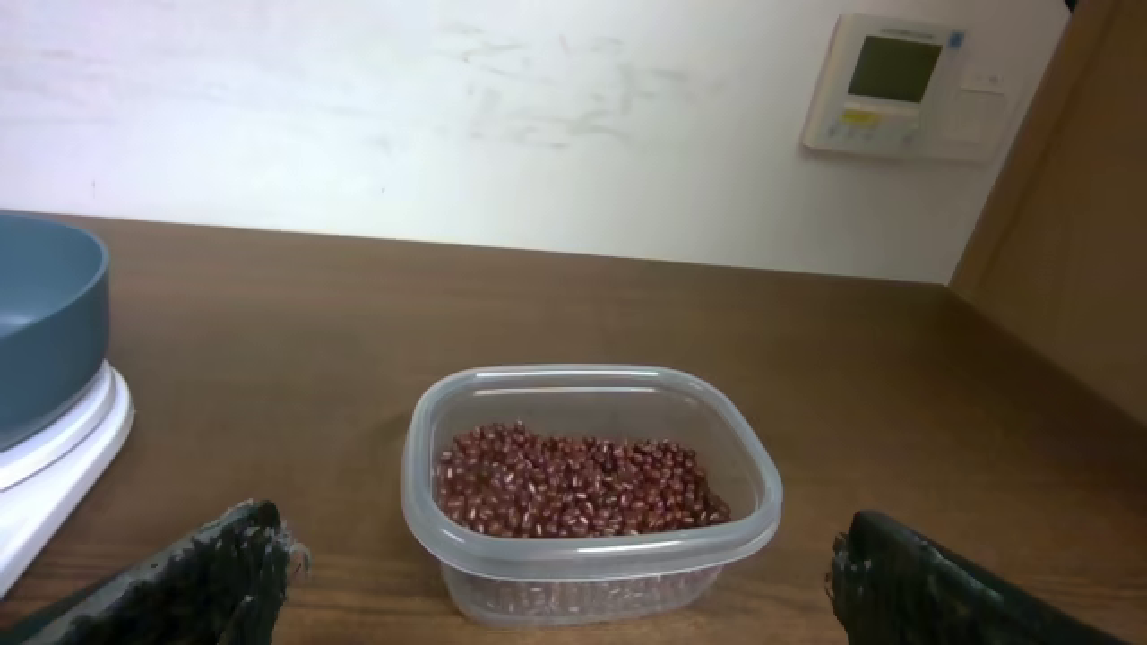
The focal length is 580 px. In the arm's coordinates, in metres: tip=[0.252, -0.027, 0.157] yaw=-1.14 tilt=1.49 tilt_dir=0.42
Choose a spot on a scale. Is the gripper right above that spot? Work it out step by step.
Scale: at (54, 464)
Where the gripper would land: below the picture
Error right in the picture ≈ -0.229 m
Error up in the picture ≈ 0.137 m
Picture right, in the arm's axes = (cos(yaw), sin(yaw)) = (cos(-1.14), sin(-1.14)) = (0.418, -0.909)
Picture up, in the arm's axes = (-sin(yaw), cos(yaw)) = (0.909, 0.418)
Move = error right × picture right + error up × picture up = -0.229 × (0.418, -0.909) + 0.137 × (0.909, 0.418) = (0.029, 0.265) m
New position = tip + move = (0.252, -0.027) + (0.029, 0.265) = (0.281, 0.238) m
Length of the move = √(0.029² + 0.265²) = 0.267 m
Lined up (within 0.02 m)? 0.267 ≥ 0.02, so no
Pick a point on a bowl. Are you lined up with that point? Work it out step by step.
Bowl: at (54, 257)
Where the gripper would land: below the picture
Error right in the picture ≈ -0.277 m
Error up in the picture ≈ 0.226 m
Picture right, in the arm's axes = (cos(yaw), sin(yaw)) = (cos(-1.14), sin(-1.14)) = (0.418, -0.909)
Picture up, in the arm's axes = (-sin(yaw), cos(yaw)) = (0.909, 0.418)
Move = error right × picture right + error up × picture up = -0.277 × (0.418, -0.909) + 0.226 × (0.909, 0.418) = (0.090, 0.346) m
New position = tip + move = (0.252, -0.027) + (0.090, 0.346) = (0.342, 0.319) m
Length of the move = √(0.090² + 0.346²) = 0.358 m
Lined up (within 0.02 m)? 0.358 ≥ 0.02, so no
